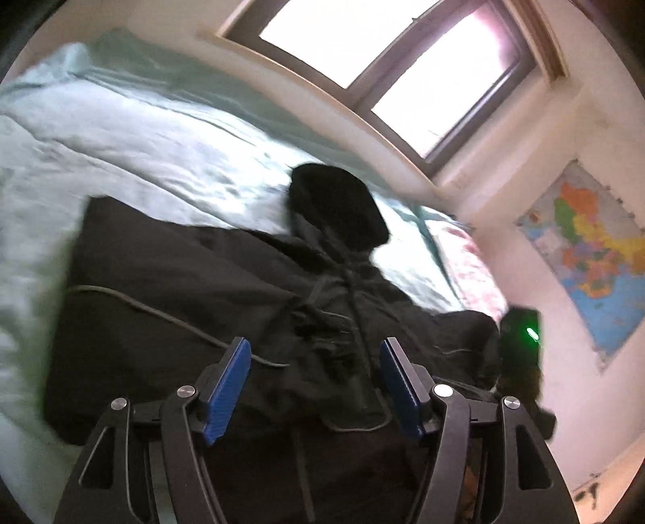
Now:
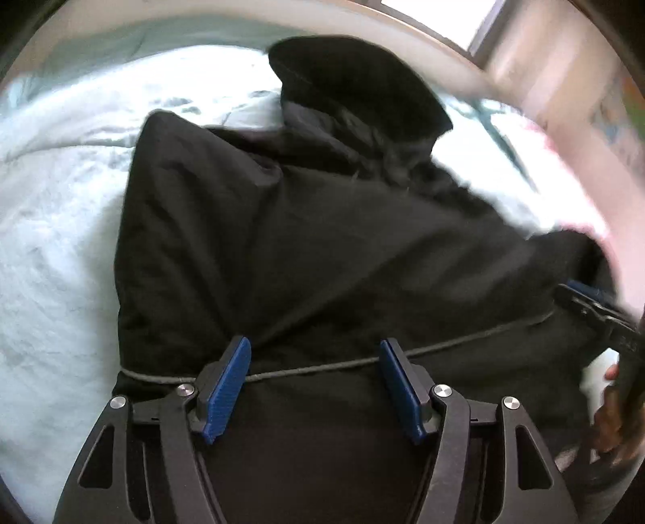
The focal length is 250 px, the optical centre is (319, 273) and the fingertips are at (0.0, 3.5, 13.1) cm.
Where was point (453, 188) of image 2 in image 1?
[380, 281]
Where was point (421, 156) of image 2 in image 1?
[364, 261]
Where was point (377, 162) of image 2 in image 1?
[340, 265]
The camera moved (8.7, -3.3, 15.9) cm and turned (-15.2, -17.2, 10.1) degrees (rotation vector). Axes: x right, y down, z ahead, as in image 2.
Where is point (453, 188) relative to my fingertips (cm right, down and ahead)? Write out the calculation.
Match in image 1: (380, 281)
Lens distortion: too large to triangulate
Depth by eye ≈ 25.7 cm
Right of the camera ≈ 16.1 cm
Down from the camera ≈ -10.2 cm
From the fingertips = (right, down, depth) - fingertips = (16.1, -10.2, 25.7) - (0.0, 3.5, 13.1) = (16.1, -13.7, 12.6) cm
Is that point where the fingertips would close? no
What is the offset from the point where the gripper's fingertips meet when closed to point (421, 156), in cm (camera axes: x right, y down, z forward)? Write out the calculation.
Match in image 1: (364, 261)
Lens distortion: too large to triangulate
Depth by eye ≈ 25.9 cm
Right of the camera ≈ 12.3 cm
Down from the camera ≈ -14.0 cm
From the fingertips = (right, down, depth) - fingertips = (12.3, -14.0, 25.9) - (0.0, 3.5, 13.1) = (12.3, -17.5, 12.8) cm
Is that point where the fingertips would close? no
